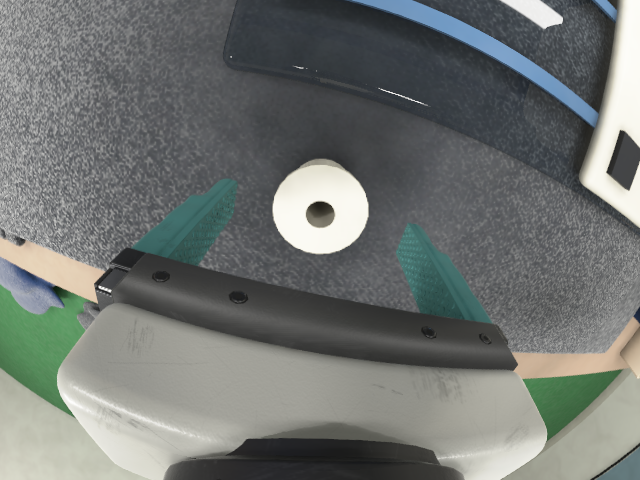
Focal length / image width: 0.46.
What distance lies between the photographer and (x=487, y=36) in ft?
0.544

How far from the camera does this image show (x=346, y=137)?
0.751 feet

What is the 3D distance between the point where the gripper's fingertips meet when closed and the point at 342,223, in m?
0.021

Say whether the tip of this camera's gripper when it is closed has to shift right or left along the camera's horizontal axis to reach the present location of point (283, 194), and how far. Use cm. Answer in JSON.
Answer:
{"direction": "left", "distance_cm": 2.5}

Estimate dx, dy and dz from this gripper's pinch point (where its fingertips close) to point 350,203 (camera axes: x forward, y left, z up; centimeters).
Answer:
(0.9, -2.0, 1.1)

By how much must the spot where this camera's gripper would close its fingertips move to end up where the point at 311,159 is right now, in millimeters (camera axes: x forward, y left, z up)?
(53, 7, 53)

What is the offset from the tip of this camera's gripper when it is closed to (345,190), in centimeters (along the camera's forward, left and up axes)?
(0.6, -1.6, 1.9)

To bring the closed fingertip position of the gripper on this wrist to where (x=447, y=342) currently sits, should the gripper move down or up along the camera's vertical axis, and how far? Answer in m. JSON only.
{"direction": "down", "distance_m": 0.041}

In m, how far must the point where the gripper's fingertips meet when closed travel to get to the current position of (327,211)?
0.040

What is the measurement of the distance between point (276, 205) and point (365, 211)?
61 millimetres

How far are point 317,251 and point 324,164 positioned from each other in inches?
2.52

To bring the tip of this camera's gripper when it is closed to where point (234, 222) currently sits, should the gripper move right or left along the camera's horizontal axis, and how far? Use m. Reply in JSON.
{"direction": "left", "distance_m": 0.080}

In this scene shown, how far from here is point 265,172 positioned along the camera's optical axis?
0.243 meters

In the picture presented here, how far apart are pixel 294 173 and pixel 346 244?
0.063 m

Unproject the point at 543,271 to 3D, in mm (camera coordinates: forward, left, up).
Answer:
(288, -275, -39)

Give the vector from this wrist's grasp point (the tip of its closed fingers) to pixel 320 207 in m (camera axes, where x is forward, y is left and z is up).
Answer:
(0.050, 0.000, 0.012)

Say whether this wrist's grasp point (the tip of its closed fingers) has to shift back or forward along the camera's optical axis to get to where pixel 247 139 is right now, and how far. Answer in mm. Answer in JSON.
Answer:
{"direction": "forward", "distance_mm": 45}

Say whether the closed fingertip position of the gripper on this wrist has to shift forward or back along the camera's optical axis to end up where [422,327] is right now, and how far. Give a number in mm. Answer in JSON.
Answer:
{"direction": "back", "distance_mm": 111}

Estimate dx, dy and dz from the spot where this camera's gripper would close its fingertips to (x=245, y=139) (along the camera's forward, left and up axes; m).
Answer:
(0.045, 0.063, 0.070)

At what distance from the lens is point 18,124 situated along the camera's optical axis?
20.5 centimetres
